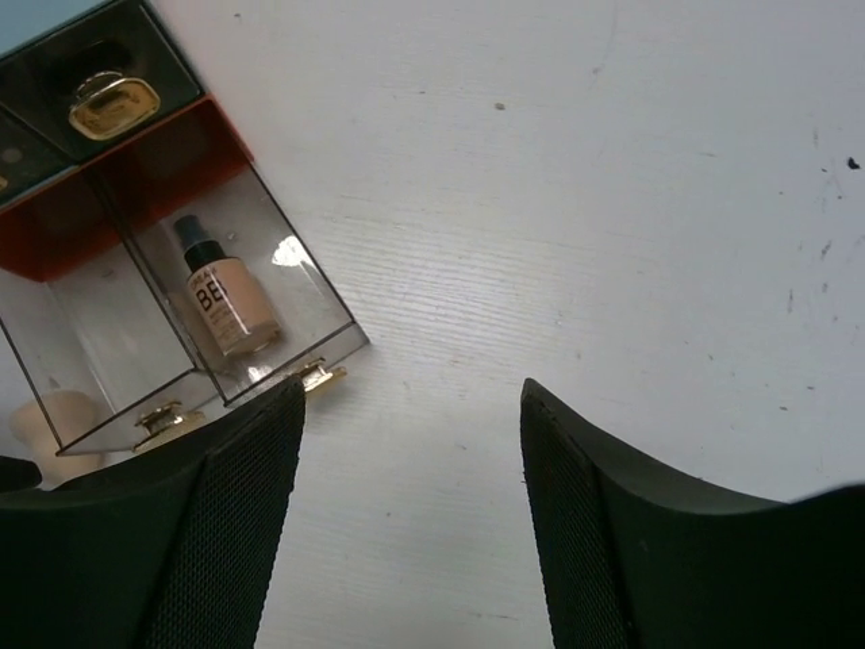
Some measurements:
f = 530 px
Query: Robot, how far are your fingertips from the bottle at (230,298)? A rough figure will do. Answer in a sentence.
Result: The distance separating the bottle at (230,298) from the fingertips is 19 centimeters.
